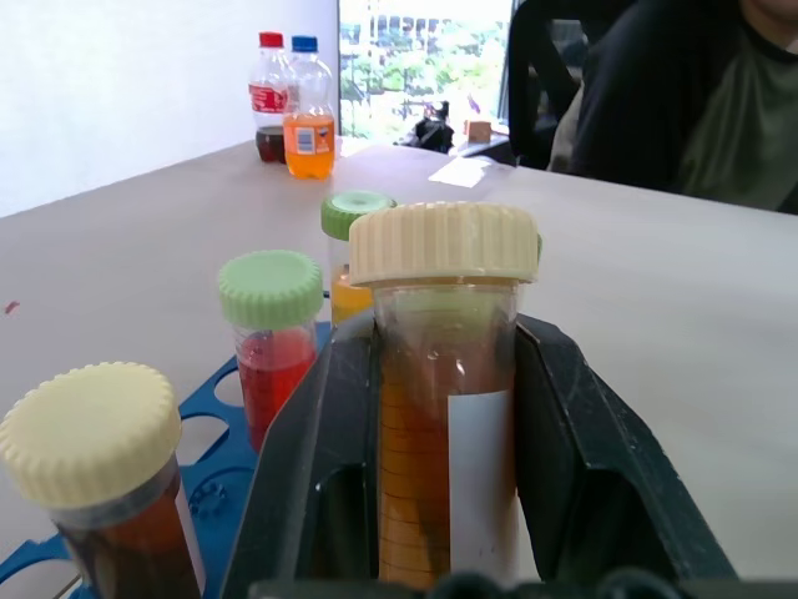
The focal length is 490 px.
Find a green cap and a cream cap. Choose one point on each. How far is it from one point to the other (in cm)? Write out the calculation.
Green cap: pixel (269, 290), depth ≈ 15.5 cm
Cream cap: pixel (90, 436), depth ≈ 10.1 cm
Difference across the image ≈ 4.0 cm
Depth difference = 15.5 − 10.1 = 5.4 cm
Distance = √(difference across the image² + depth difference²) = √(4.0² + 5.4²) = 6.7 cm
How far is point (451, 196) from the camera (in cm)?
59.0
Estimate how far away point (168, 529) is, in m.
0.124
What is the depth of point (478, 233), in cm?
7.4
